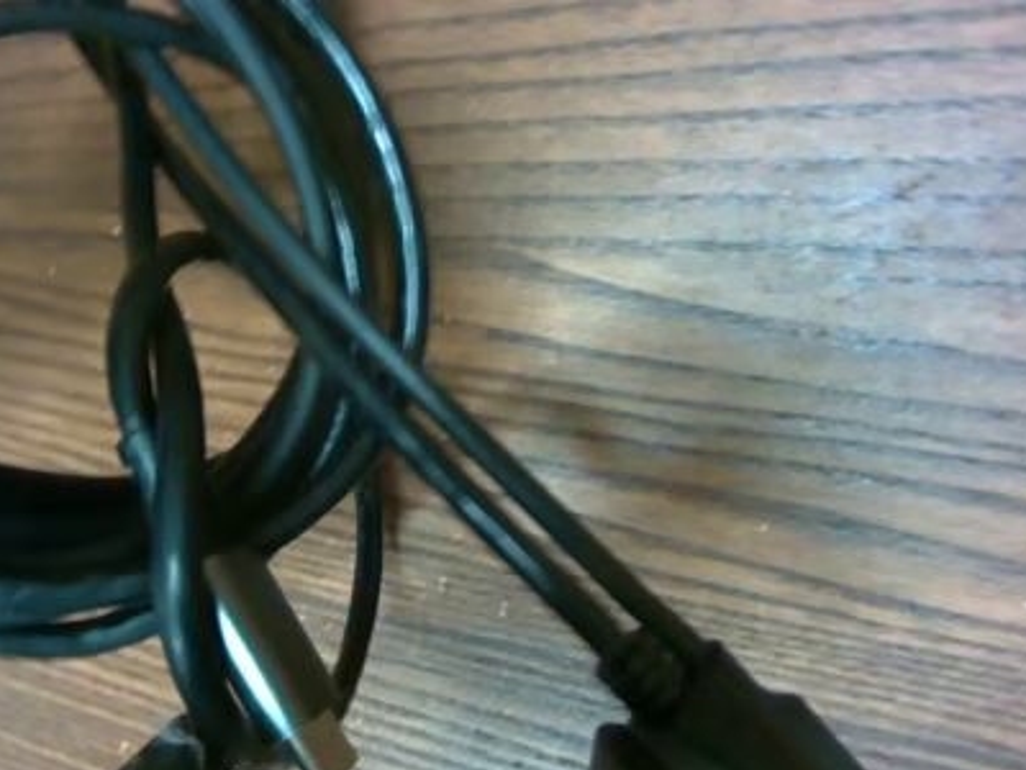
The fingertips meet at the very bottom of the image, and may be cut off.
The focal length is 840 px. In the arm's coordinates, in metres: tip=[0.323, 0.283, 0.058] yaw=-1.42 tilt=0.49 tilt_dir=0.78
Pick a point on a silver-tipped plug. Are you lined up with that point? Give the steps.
Silver-tipped plug: pixel (280, 676)
Spot straight below the gripper: (523, 630)
Offset right in the image ≈ -0.011 m
Offset up in the image ≈ 0.013 m, ignoring height (the point only appears below the landing spot because of the viewpoint)
Image right, in the arm's axes = (cos(yaw), sin(yaw)) = (cos(-1.42), sin(-1.42)) = (0.150, -0.989)
Image up, in the arm's axes = (-sin(yaw), cos(yaw)) = (0.989, 0.150)
Move = offset right × image right + offset up × image up = -0.011 × (0.150, -0.989) + 0.013 × (0.989, 0.150) = (0.011, 0.013) m
Target = tip + move = (0.323, 0.283) + (0.011, 0.013) = (0.334, 0.296) m
Distance to move = √(0.011² + 0.013²) = 0.017 m
Lined up (within 0.02 m)? 0.017 < 0.02, so yes
